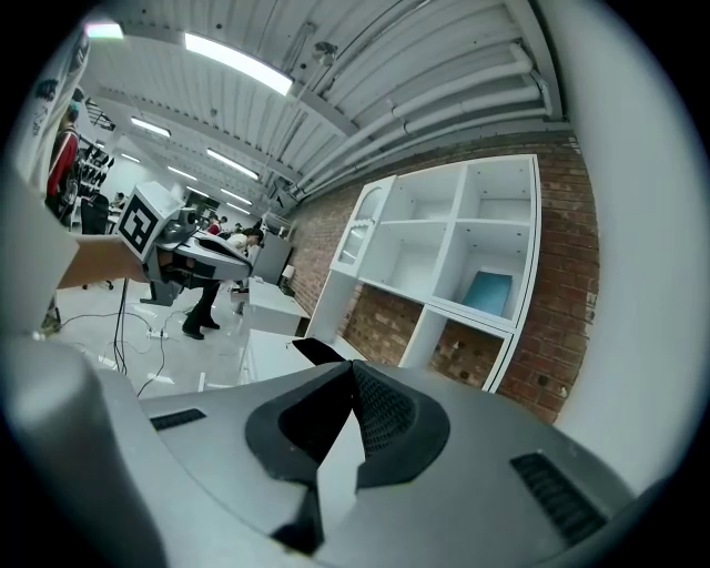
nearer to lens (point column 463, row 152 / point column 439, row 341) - Point column 439, row 341
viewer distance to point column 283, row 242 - 2.81 meters
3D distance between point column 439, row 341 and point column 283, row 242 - 2.82 meters
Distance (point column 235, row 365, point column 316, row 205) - 2.68 meters
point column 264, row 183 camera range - 3.93 meters
